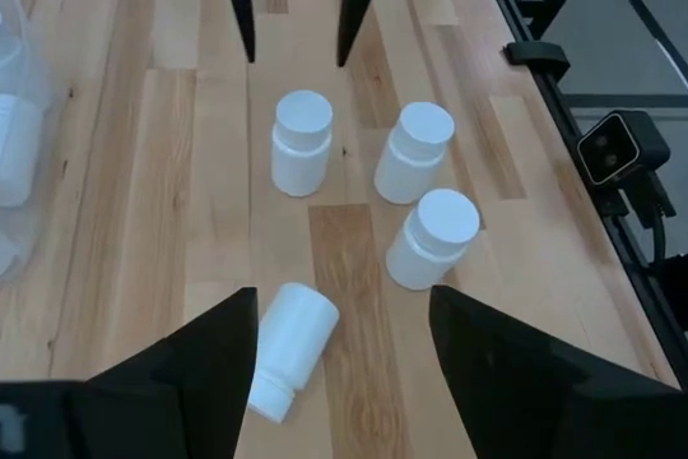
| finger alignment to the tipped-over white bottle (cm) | left 2.4 and down 7.6 |
